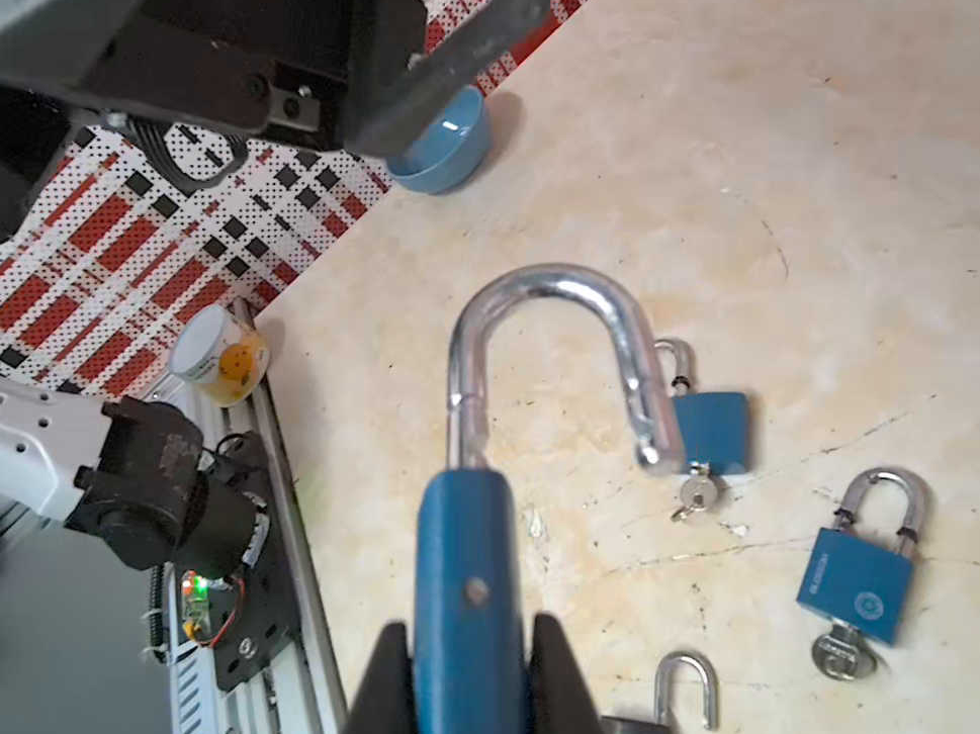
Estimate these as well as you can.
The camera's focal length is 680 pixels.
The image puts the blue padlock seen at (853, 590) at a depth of two hundred ninety-one millimetres.
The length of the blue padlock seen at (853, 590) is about ninety-three millimetres.
